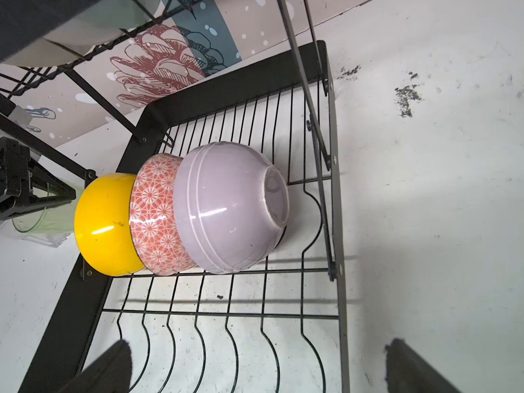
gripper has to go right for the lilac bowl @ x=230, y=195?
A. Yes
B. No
B.
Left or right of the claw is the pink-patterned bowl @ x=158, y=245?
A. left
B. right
A.
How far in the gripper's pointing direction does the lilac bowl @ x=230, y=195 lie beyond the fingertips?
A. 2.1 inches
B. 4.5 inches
B.
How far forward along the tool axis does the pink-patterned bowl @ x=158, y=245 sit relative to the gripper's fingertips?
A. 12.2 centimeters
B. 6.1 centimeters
A.
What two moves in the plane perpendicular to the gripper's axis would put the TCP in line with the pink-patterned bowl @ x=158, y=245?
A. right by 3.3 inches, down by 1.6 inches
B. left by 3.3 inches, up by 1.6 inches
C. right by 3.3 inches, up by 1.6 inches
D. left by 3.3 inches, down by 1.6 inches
D.
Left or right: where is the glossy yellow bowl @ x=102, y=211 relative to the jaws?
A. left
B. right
A.
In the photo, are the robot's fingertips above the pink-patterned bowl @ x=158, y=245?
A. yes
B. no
B.
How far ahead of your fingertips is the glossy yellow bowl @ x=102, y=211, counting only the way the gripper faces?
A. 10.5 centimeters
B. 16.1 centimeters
B.
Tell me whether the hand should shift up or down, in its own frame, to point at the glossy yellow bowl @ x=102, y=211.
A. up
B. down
B.
